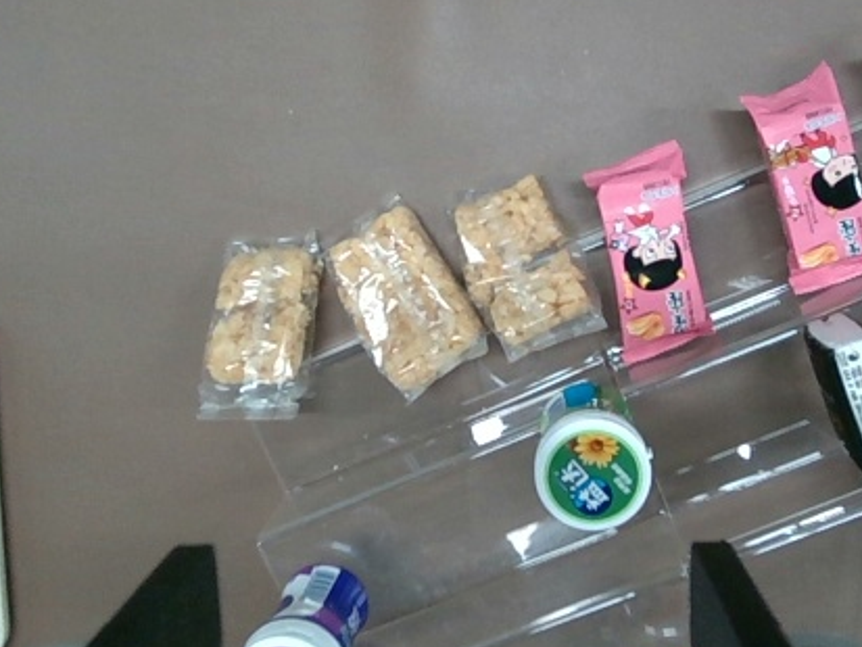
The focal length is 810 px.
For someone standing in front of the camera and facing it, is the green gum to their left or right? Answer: left
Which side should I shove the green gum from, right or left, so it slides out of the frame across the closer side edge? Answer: left
